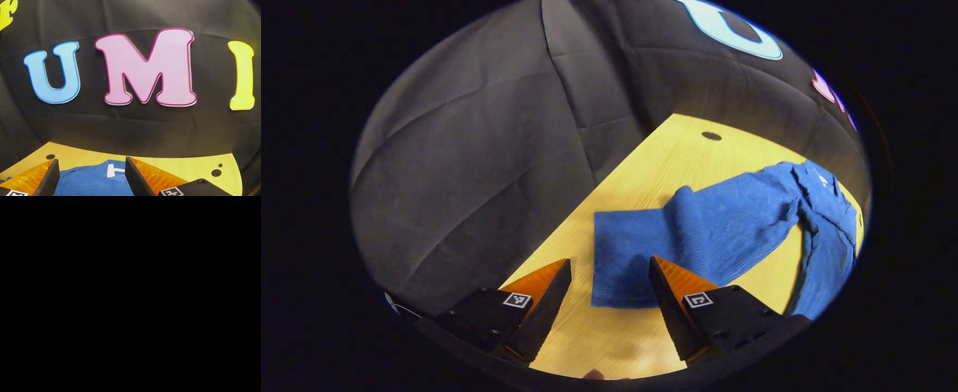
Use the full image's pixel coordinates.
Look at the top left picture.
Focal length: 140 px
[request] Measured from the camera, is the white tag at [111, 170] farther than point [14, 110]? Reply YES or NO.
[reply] NO
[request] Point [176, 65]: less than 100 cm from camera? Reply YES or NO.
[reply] YES
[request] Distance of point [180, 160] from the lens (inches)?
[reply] Around 23.8 in
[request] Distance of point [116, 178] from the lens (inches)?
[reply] Around 18.9 in
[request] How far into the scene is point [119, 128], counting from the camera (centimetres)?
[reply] Around 60.5 cm
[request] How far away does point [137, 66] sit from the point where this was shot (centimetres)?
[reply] Around 49.1 cm
